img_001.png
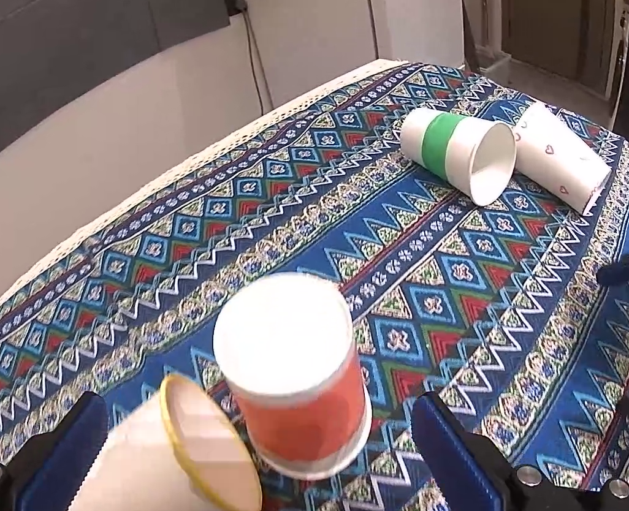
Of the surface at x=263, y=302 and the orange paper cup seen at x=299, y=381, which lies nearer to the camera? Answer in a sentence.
Between the orange paper cup seen at x=299, y=381 and the surface at x=263, y=302, the nearer to the camera turns out to be the orange paper cup seen at x=299, y=381.

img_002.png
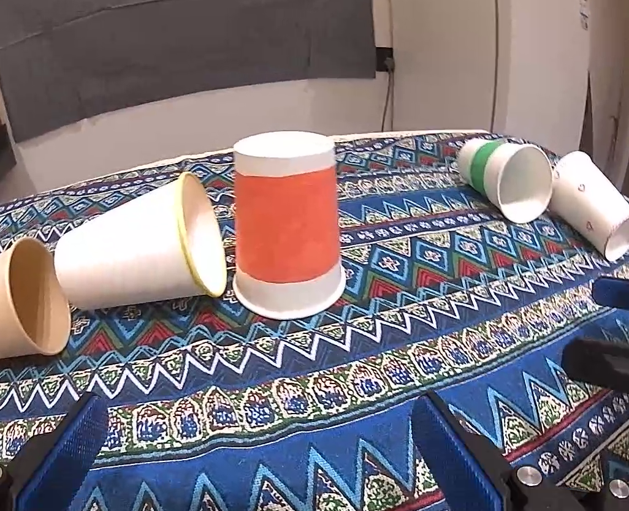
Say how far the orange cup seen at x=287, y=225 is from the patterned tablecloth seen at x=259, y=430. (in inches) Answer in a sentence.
The actual distance between the orange cup seen at x=287, y=225 and the patterned tablecloth seen at x=259, y=430 is close to 4.0in.

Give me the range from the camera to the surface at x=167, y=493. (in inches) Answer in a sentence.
The depth of the surface at x=167, y=493 is 4.7in.

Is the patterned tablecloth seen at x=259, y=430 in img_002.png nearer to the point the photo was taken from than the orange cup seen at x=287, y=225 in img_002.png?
yes

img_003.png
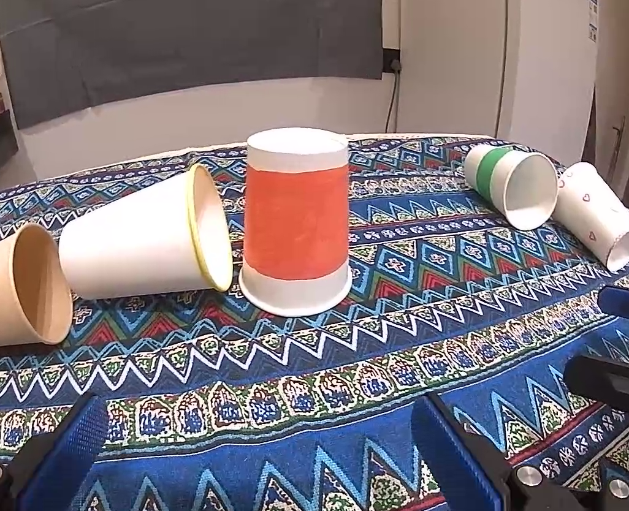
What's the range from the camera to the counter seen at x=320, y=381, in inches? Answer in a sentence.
The picture puts the counter seen at x=320, y=381 at a depth of 6.8in.

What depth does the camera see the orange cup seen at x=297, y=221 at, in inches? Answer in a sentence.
The estimated depth of the orange cup seen at x=297, y=221 from the camera is 7.5in.

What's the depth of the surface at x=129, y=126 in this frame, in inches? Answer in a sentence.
The depth of the surface at x=129, y=126 is 37.6in.

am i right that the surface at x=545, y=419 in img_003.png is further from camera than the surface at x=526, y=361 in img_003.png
no

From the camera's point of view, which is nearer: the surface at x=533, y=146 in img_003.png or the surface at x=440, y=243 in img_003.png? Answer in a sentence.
Of the surface at x=533, y=146 in img_003.png and the surface at x=440, y=243 in img_003.png, the one in front from the camera's view is the surface at x=440, y=243 in img_003.png.

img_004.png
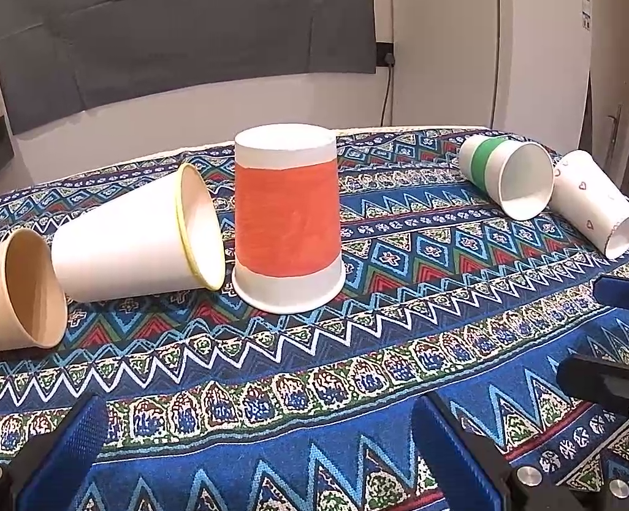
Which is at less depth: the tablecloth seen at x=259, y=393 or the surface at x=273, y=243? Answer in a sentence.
Comparing the tablecloth seen at x=259, y=393 and the surface at x=273, y=243, the smaller distance from the camera belongs to the tablecloth seen at x=259, y=393.

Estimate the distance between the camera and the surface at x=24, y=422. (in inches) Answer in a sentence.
The surface at x=24, y=422 is at a depth of 5.2in.

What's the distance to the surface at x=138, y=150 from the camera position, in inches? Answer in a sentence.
Along the camera's viewing axis, the surface at x=138, y=150 is 39.5in out.

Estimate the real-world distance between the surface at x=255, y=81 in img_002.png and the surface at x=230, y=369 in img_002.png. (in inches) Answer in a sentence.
A string stretched from the surface at x=255, y=81 in img_002.png to the surface at x=230, y=369 in img_002.png would measure 41.4in.

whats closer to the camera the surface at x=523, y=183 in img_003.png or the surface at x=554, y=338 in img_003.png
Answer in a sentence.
The surface at x=523, y=183 in img_003.png and the surface at x=554, y=338 in img_003.png differ in depth, and the closer of them is the surface at x=554, y=338 in img_003.png.

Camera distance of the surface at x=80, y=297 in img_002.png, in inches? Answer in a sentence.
In camera coordinates, the surface at x=80, y=297 in img_002.png has a depth of 7.4in.

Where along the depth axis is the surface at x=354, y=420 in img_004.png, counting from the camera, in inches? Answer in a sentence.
The distance from the camera to the surface at x=354, y=420 in img_004.png is 6.0in.

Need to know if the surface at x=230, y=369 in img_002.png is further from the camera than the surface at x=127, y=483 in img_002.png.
yes

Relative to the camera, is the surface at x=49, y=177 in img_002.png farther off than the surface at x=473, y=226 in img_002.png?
yes

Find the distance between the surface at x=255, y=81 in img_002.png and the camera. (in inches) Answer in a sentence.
Along the camera's viewing axis, the surface at x=255, y=81 in img_002.png is 41.1in out.

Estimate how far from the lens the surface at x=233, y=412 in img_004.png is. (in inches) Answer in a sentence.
The range from the camera to the surface at x=233, y=412 in img_004.png is 6.0in.

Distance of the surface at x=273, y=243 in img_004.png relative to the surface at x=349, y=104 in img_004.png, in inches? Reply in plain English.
Straight-line distance, the surface at x=349, y=104 in img_004.png to the surface at x=273, y=243 in img_004.png: 45.1in.

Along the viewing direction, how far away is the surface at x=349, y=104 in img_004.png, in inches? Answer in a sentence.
The estimated depth of the surface at x=349, y=104 in img_004.png from the camera is 47.7in.

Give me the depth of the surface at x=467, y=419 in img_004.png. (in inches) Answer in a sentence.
The surface at x=467, y=419 in img_004.png appears at a camera distance of 6.1in.

